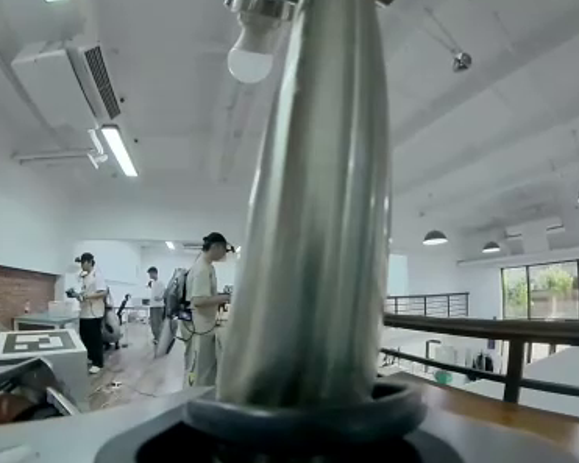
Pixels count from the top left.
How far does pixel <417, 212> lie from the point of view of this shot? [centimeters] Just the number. 610.6
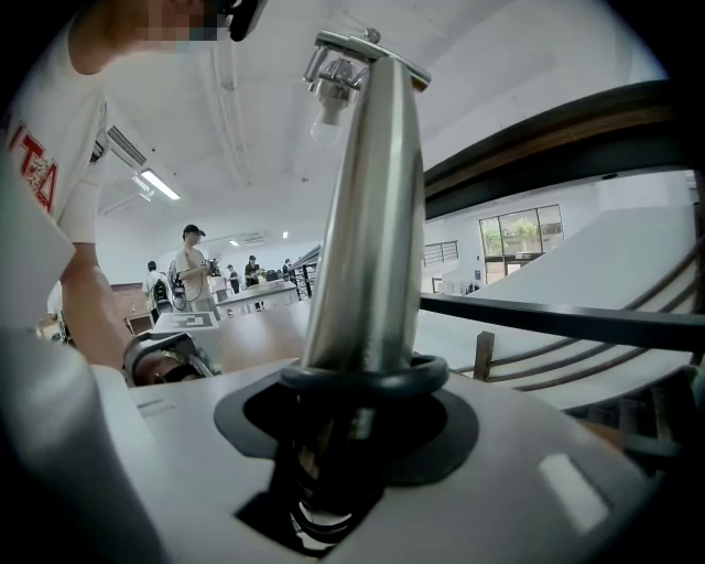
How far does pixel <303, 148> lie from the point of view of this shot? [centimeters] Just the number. 317.8
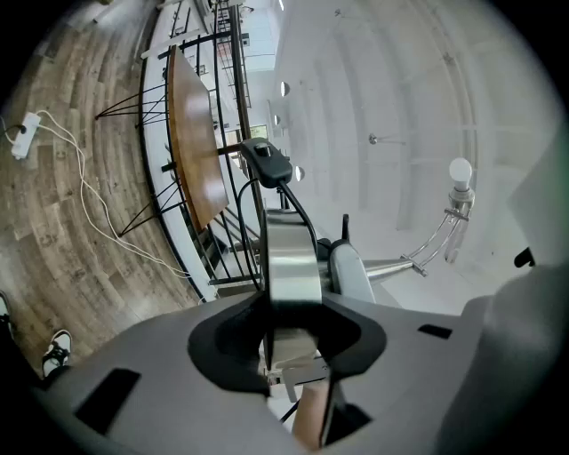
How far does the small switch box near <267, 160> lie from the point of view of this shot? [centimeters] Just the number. 15.4
